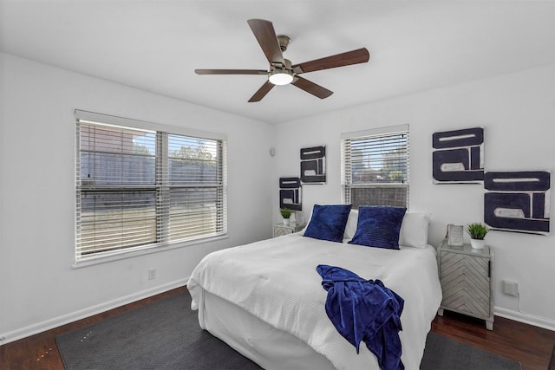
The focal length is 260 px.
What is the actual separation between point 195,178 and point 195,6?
2.42 metres

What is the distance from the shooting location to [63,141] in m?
2.62

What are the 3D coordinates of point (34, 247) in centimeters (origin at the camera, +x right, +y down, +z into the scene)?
(-225, 58, 244)

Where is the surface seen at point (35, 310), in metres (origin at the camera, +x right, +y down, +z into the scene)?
(-2.23, 1.16, 2.43)

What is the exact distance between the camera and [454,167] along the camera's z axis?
2965 mm

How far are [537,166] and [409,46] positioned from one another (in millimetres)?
1765

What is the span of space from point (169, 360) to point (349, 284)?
153cm

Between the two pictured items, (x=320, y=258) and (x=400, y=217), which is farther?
(x=400, y=217)

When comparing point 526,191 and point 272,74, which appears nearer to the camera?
point 272,74

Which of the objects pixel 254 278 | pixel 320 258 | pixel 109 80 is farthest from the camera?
pixel 109 80

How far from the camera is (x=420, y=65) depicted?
2512 millimetres

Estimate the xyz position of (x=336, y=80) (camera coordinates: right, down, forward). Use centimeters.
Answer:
(64, -113, 284)

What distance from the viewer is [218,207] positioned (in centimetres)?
409

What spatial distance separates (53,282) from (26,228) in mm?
571

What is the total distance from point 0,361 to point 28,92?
2.24 m

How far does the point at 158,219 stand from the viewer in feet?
11.1

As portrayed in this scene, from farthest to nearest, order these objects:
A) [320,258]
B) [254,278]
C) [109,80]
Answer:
1. [109,80]
2. [320,258]
3. [254,278]

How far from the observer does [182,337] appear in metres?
2.35

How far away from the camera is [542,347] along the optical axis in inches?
86.3

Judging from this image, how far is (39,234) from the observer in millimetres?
2471

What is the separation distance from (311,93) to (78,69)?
2.32m

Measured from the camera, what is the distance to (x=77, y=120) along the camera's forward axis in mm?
2713
